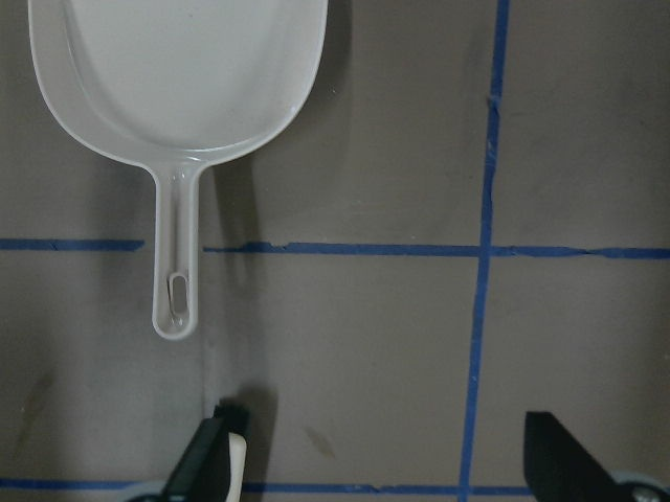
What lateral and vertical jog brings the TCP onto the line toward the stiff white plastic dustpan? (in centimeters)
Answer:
15.7 cm to the left, then 17.0 cm up
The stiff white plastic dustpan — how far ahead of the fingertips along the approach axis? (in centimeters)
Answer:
28.8 cm
